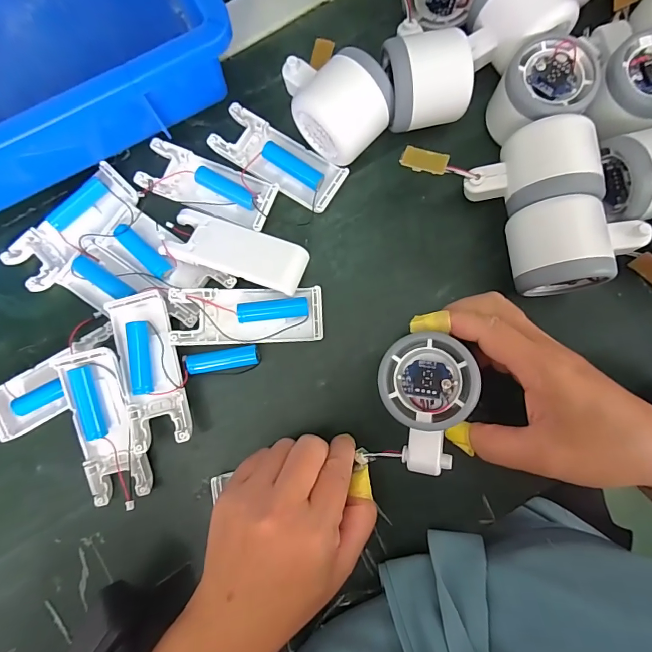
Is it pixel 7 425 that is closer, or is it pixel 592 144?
pixel 592 144

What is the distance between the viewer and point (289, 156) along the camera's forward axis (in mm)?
304

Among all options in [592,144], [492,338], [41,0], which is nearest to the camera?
[492,338]

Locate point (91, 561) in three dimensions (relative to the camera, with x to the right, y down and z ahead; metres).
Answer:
(-0.165, 0.166, 0.288)

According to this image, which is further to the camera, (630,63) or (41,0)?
(41,0)

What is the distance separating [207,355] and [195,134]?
6.96 inches

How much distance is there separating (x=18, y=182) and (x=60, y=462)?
217 millimetres

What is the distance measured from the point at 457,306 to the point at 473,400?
66 millimetres

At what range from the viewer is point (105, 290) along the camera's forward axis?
296 millimetres

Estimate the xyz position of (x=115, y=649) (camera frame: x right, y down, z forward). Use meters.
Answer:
(-0.116, 0.179, 0.227)

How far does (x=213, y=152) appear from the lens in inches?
12.23

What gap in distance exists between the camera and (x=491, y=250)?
0.983 ft

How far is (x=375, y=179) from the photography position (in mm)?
308

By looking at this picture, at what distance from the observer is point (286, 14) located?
32.2 cm

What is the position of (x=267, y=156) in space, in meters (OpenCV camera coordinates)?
(-0.044, -0.129, 0.304)

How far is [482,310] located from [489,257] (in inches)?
2.60

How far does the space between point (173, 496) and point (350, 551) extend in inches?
5.32

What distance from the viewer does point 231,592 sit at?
0.22m

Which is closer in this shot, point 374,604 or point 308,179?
point 374,604

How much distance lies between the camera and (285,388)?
302 millimetres

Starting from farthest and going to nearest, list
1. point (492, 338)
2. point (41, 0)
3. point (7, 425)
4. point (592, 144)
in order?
point (41, 0) → point (7, 425) → point (592, 144) → point (492, 338)

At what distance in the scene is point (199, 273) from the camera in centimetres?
30.7

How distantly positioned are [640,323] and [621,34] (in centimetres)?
20.6
